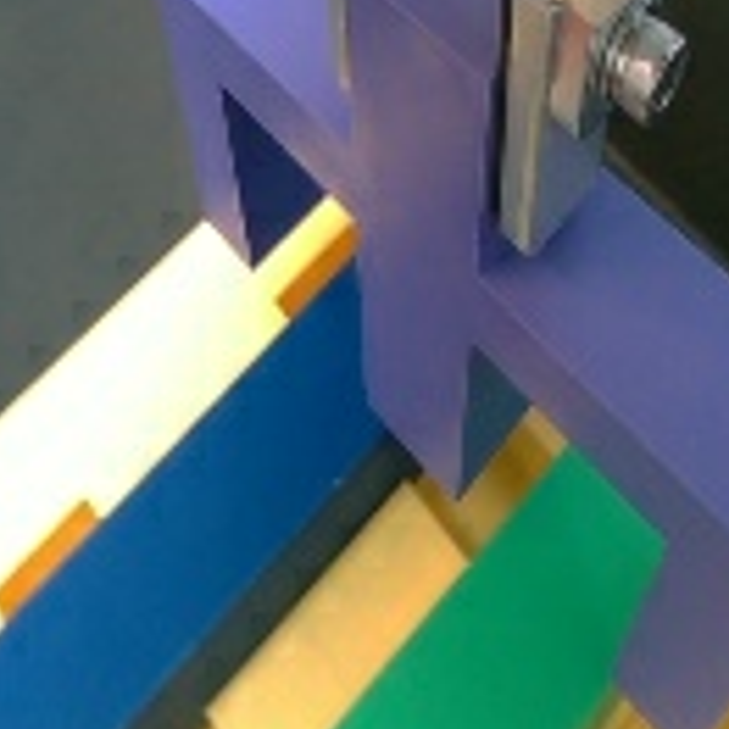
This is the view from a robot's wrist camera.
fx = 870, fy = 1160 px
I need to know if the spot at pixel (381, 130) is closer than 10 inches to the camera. yes
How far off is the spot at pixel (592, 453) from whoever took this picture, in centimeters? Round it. 15 centimeters
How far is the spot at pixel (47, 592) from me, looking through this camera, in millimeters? 218 millimeters
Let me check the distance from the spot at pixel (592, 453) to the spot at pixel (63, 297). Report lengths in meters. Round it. 0.26 meters
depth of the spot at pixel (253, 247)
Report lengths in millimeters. 227 millimeters
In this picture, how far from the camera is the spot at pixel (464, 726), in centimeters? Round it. 19 centimeters
